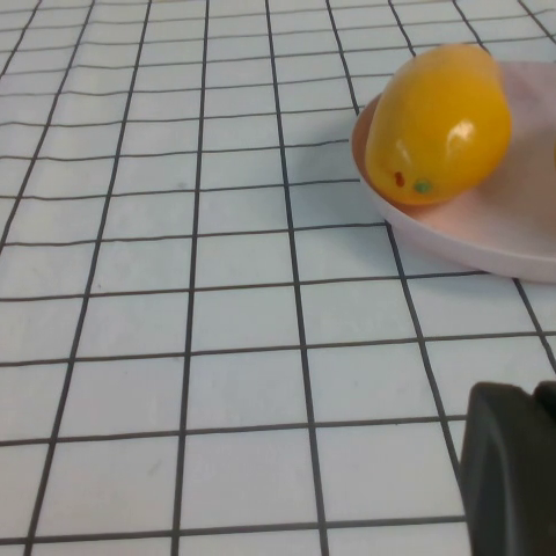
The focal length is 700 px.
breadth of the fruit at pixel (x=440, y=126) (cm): 6.5
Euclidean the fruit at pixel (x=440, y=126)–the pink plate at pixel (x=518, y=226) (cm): 6.8
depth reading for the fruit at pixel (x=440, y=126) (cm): 30.5
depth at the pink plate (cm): 33.5
